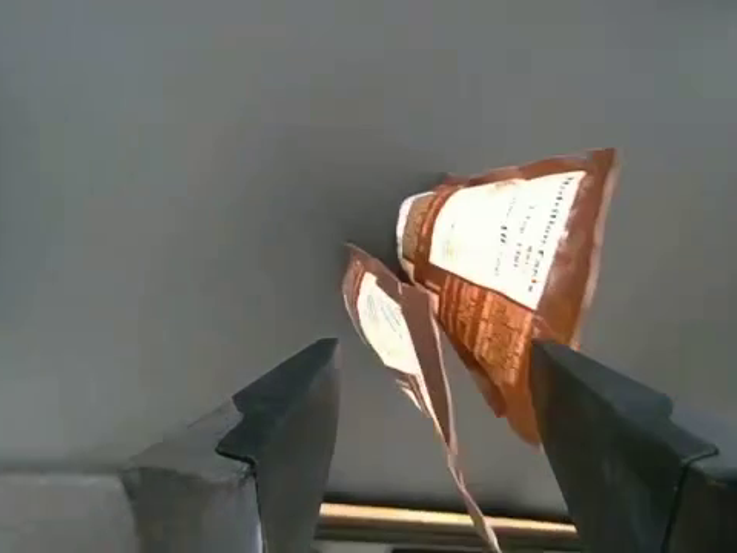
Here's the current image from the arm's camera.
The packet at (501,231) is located 61mm from the end effector's fingertips.
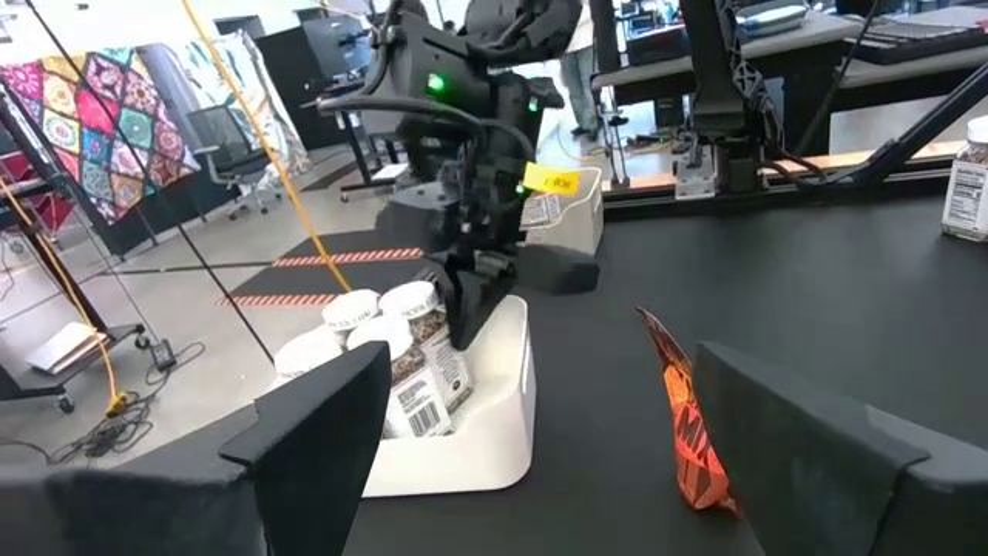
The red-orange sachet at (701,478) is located 223mm from the end effector's fingertips.
